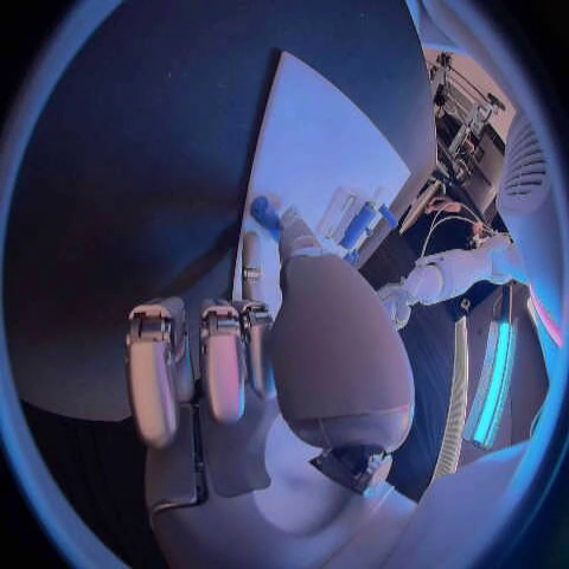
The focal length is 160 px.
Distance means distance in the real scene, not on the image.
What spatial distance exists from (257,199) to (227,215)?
2.4 cm

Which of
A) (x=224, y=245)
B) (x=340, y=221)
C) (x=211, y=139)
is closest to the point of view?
(x=211, y=139)

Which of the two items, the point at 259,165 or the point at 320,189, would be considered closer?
the point at 259,165

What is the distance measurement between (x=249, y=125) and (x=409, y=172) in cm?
39.3

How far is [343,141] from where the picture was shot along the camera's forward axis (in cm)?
11.3

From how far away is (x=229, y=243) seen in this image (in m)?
0.123

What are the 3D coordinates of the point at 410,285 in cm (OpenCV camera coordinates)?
(35.6, 0.4, 35.6)

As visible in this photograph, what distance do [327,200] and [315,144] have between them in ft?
0.220

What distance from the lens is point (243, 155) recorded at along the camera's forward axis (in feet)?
0.262

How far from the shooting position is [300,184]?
12.3cm

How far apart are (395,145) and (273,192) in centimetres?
19.7

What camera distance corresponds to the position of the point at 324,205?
166mm

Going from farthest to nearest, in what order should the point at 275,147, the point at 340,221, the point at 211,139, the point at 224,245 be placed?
1. the point at 340,221
2. the point at 224,245
3. the point at 275,147
4. the point at 211,139

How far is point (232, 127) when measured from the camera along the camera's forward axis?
2.53 inches

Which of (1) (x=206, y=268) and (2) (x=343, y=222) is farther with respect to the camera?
(2) (x=343, y=222)

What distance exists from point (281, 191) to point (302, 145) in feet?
0.108

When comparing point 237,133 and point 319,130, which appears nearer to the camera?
point 237,133

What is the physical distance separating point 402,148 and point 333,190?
16.4 centimetres

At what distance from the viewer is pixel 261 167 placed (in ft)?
0.306

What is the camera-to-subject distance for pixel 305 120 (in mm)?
84

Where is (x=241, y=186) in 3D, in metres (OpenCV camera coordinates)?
(-0.026, -0.050, 0.094)

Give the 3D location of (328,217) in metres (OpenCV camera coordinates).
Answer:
(0.058, -0.064, 0.182)

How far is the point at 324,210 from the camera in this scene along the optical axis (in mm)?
172
